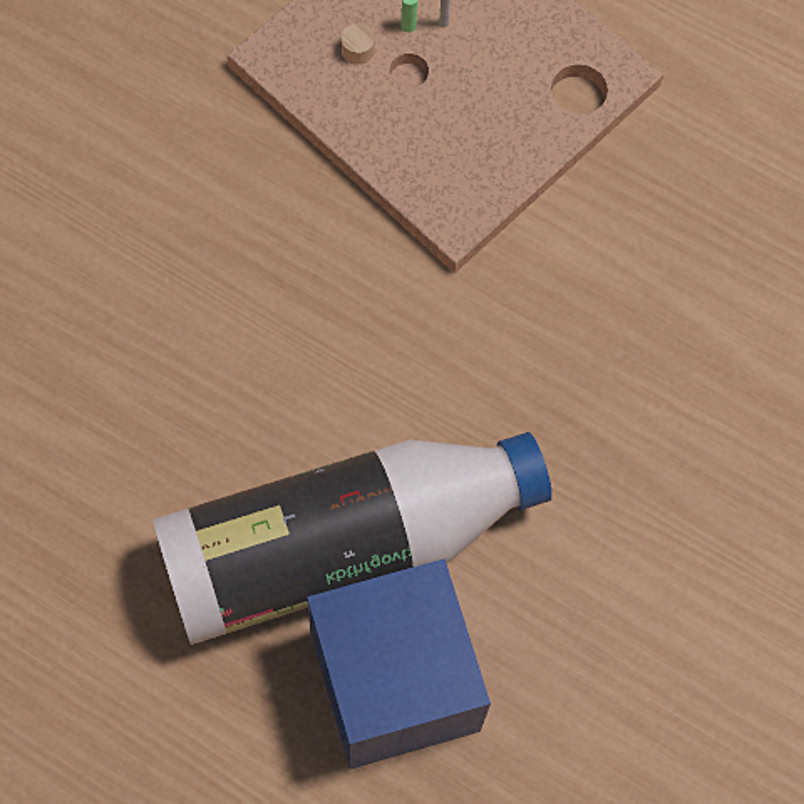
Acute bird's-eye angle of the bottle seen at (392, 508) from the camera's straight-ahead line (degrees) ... 67 deg
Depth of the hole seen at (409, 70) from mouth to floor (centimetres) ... 1 cm
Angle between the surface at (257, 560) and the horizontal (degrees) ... 20 deg
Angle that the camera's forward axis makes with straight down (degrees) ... 20 deg
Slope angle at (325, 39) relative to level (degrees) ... 0 deg
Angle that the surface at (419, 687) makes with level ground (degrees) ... 0 deg
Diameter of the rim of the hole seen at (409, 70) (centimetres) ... 2 cm
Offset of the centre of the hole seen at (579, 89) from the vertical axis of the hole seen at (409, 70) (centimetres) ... 8 cm
